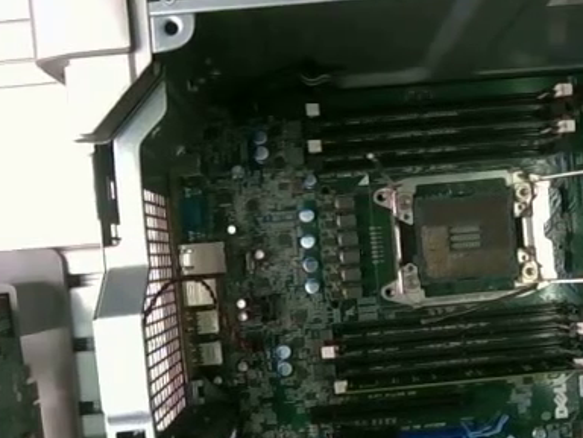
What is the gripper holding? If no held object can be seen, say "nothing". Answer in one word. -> Nothing
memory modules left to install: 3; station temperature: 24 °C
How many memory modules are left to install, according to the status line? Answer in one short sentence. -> There are 3 memory modules left to install.
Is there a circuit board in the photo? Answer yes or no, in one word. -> Yes
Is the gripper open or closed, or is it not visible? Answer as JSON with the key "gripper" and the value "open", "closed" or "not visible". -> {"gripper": "not visible"}
checking depth order, point (73, 52) or the open processor socket at (462, 233) nearer the camera? -> Point (73, 52) sits closer.
